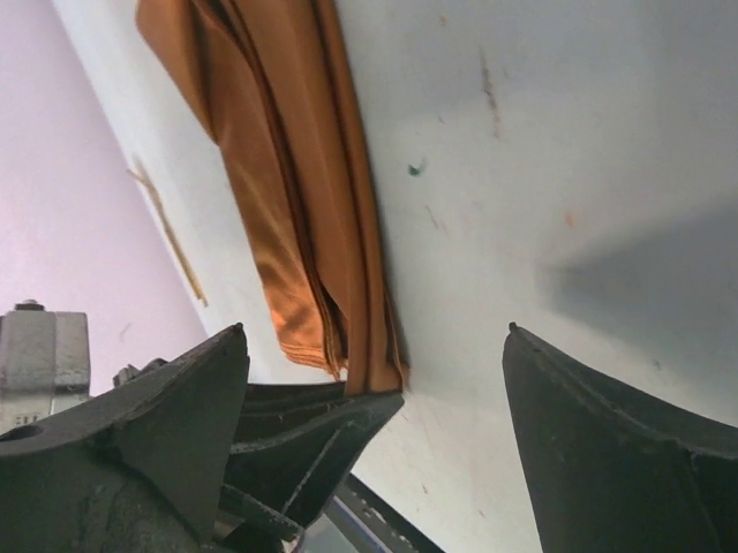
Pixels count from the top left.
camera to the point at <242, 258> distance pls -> I'd say 43.7 cm.
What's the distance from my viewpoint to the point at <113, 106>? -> 67.3 cm from the camera.
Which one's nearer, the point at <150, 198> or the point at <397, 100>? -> The point at <397, 100> sits closer.
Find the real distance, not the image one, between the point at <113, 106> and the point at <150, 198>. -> 12.9 cm or so.
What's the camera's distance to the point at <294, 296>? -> I'd say 31.2 cm.
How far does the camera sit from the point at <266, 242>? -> The camera is 31.2 cm from the point at <266, 242>.
